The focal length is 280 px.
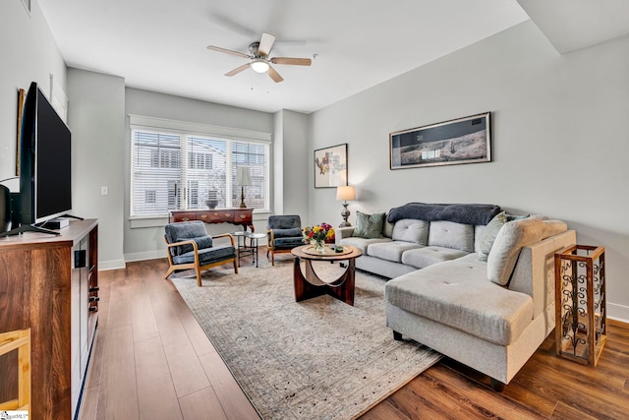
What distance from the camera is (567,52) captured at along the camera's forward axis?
9.16 ft

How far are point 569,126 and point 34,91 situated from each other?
413 cm

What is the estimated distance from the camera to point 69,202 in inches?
92.7

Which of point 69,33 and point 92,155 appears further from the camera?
point 92,155

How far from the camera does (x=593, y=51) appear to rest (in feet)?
8.75

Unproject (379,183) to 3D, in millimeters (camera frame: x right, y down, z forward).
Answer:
(1092, -443, 4754)

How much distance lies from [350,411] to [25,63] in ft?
12.0

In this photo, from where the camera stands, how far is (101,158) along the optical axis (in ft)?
14.0

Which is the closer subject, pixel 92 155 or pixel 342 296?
pixel 342 296

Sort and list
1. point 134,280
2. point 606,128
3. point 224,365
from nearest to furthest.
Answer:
1. point 224,365
2. point 606,128
3. point 134,280

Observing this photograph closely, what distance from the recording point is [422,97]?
4.07 metres

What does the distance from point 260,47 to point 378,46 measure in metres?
1.45

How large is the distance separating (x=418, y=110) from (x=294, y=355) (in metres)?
3.64

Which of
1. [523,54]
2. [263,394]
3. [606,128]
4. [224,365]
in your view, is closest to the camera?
[263,394]

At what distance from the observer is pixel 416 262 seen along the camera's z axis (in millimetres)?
3209

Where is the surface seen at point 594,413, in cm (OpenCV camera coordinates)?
(146, 106, 148)

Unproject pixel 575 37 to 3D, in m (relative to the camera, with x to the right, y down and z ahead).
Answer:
(2.33, -1.54, 2.54)

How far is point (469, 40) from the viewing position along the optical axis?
339cm

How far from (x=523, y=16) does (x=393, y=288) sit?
10.2 ft

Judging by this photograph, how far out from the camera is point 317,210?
619 cm

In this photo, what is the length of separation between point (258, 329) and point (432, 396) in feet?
4.60

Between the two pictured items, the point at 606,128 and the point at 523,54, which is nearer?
the point at 606,128

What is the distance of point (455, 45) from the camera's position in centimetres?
350
